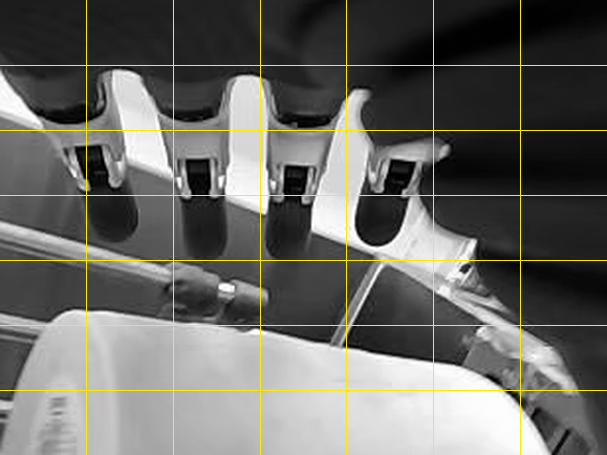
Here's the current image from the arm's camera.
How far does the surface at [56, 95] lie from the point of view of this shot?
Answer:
approx. 4.1 inches
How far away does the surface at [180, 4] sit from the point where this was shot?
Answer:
approx. 2.8 inches
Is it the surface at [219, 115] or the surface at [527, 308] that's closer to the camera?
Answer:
the surface at [527, 308]
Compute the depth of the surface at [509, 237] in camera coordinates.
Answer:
approx. 2.8 inches
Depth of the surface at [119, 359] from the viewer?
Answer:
approx. 4.1 inches
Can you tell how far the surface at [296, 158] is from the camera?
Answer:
approx. 6.0 inches
